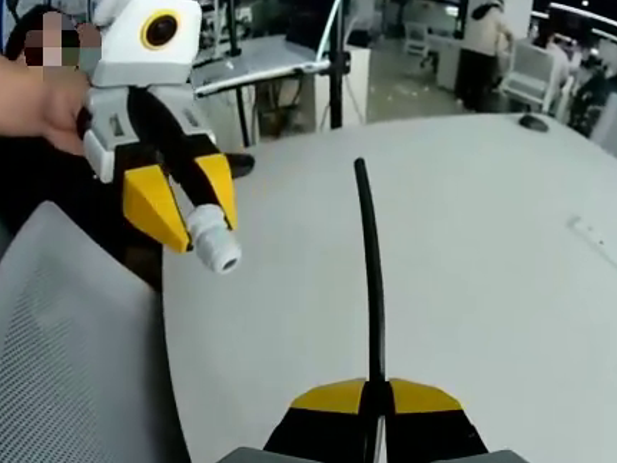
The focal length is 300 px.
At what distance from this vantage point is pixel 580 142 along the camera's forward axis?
63.0cm

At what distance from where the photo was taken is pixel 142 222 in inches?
5.42

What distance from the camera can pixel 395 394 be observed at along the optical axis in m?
0.084

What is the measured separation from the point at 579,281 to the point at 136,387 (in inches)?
20.69

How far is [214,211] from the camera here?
5.64 inches

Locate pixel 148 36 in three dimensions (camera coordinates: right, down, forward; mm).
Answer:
(-110, -122, 145)

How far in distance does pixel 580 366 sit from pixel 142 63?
459 millimetres

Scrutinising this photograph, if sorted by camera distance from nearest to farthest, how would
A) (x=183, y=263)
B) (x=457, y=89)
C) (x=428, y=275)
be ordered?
(x=428, y=275)
(x=183, y=263)
(x=457, y=89)

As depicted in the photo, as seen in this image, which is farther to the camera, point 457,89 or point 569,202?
point 457,89

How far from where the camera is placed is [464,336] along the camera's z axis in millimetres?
249

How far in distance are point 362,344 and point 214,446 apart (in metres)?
0.163

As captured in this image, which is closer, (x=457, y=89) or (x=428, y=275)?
(x=428, y=275)

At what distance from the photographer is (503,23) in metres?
2.215

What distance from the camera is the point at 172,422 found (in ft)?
0.742

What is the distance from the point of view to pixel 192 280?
33.4 centimetres

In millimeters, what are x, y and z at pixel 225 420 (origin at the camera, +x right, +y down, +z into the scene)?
(-77, 155, 212)

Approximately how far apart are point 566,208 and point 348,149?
0.422 metres

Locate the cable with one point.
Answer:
(374, 293)
